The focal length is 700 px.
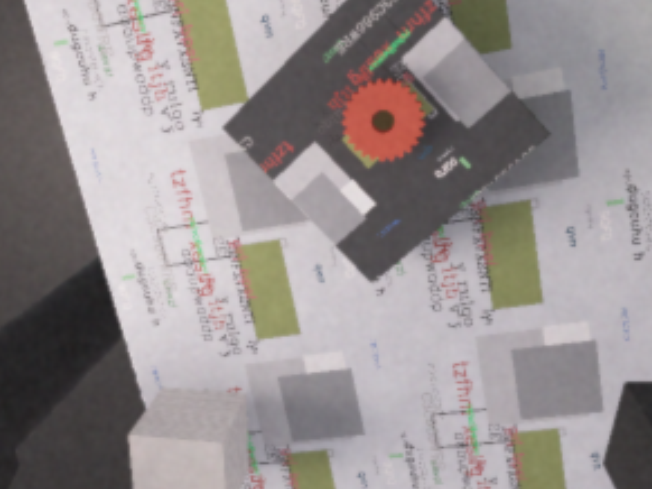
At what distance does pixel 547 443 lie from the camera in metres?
0.460

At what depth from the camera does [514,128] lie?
360mm

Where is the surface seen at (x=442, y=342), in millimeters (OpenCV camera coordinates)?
(74, 63, 449)

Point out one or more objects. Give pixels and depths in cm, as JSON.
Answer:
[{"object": "block", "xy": [189, 456], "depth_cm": 42.8}, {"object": "box", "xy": [404, 187], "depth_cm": 37.6}, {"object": "gear", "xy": [377, 137], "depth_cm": 35.9}]

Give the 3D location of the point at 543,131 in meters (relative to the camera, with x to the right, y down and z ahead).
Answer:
(0.110, -0.057, 0.358)

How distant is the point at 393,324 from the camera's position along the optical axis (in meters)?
0.450

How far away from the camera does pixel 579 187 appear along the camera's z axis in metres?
0.409

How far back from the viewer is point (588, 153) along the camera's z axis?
1.323ft

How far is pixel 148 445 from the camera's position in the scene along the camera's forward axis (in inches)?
16.90

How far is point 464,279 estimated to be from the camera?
0.435 m

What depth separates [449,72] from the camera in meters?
0.356
